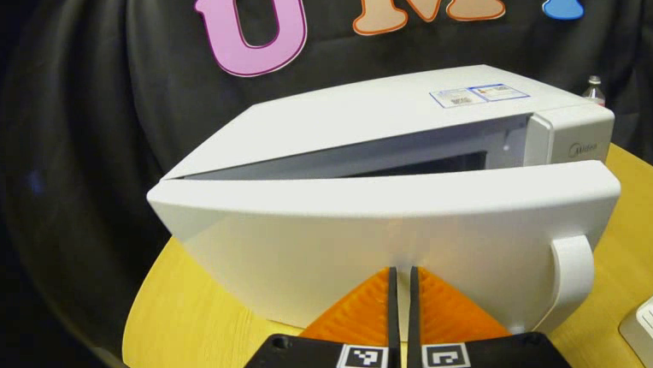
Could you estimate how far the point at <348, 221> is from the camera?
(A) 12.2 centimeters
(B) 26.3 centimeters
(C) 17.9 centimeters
A
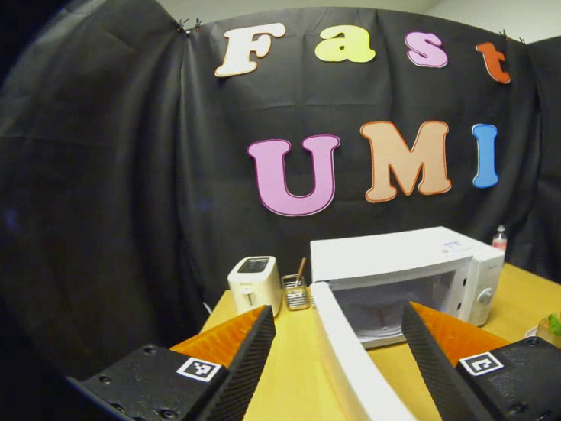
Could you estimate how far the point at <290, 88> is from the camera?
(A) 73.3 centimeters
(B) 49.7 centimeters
A
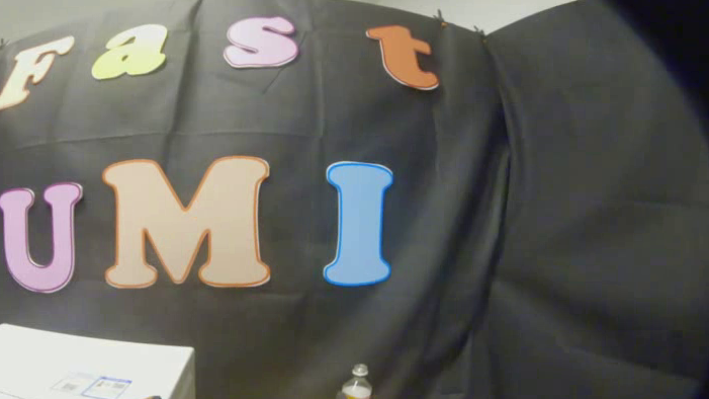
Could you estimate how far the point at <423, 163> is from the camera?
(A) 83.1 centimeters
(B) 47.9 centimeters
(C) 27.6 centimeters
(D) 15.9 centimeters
A
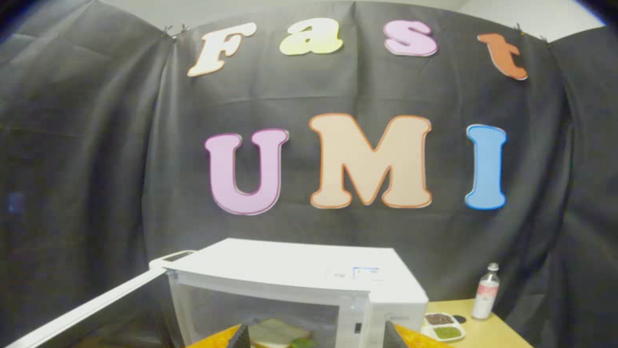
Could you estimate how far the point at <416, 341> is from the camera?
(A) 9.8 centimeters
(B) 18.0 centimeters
A
